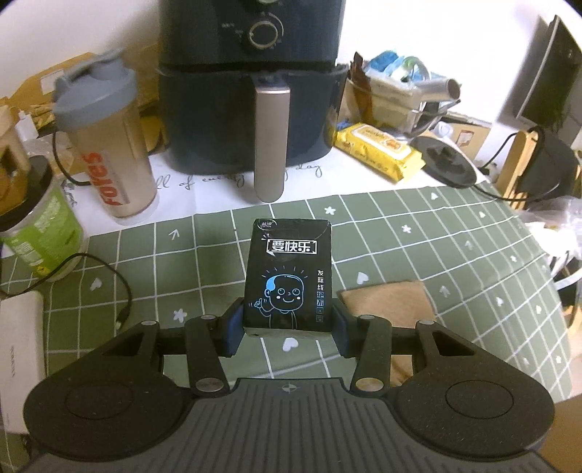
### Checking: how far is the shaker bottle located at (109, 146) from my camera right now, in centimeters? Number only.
20.4

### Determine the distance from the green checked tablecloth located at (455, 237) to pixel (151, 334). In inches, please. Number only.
15.5

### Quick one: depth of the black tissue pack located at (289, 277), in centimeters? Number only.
14.5

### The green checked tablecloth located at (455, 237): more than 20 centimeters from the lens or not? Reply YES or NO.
YES.

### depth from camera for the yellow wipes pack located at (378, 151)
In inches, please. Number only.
15.1

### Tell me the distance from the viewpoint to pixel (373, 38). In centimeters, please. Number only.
54.0

